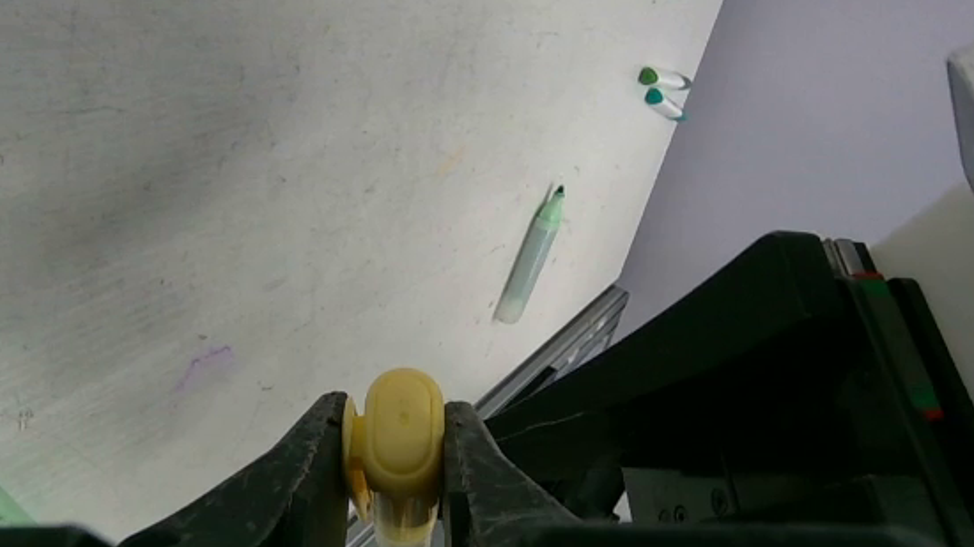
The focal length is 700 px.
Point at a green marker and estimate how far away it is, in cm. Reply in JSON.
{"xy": [533, 254], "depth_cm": 48.1}
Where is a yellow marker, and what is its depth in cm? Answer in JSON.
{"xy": [392, 443], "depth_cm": 11.8}
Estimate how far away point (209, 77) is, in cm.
20.3
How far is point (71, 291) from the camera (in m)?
0.198
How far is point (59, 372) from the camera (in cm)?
20.7
